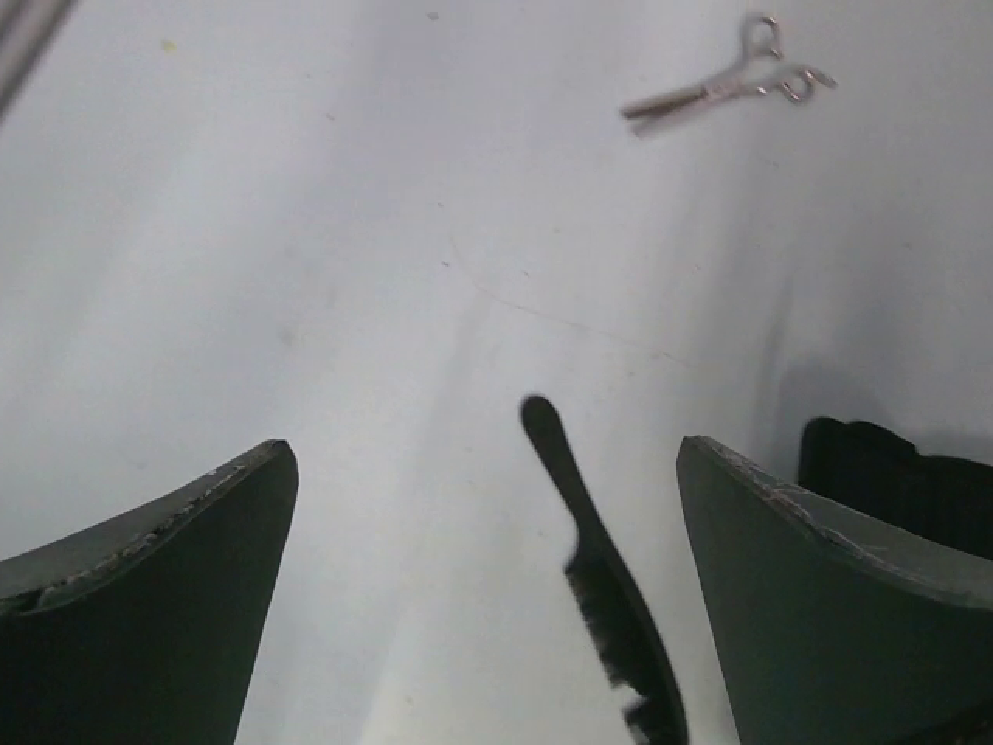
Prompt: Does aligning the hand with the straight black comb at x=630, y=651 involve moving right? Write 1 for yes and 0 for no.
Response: 1

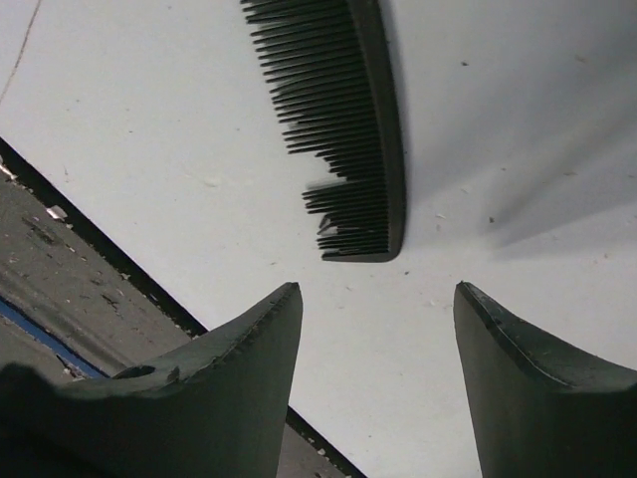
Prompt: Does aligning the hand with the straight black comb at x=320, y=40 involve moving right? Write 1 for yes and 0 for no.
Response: 0

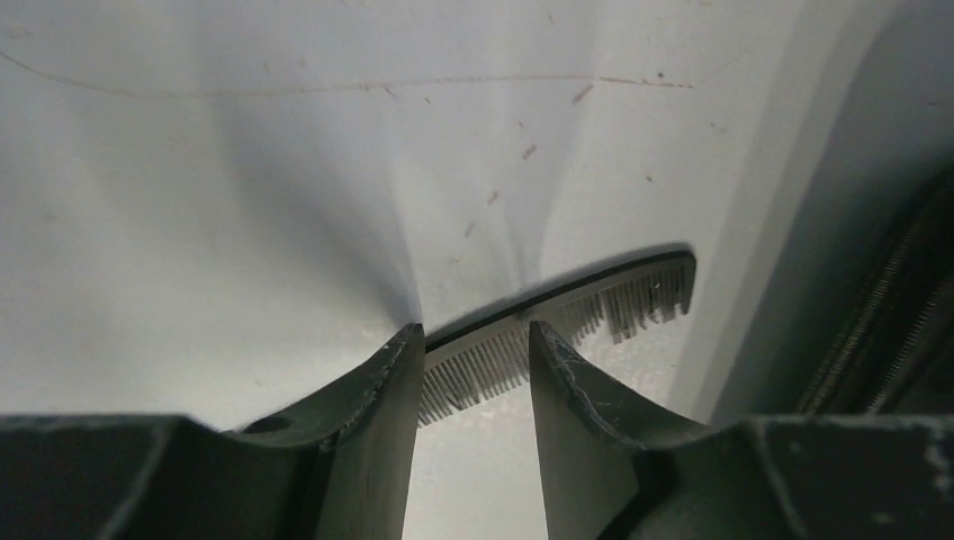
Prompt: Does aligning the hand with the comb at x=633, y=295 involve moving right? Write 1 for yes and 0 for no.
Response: 1

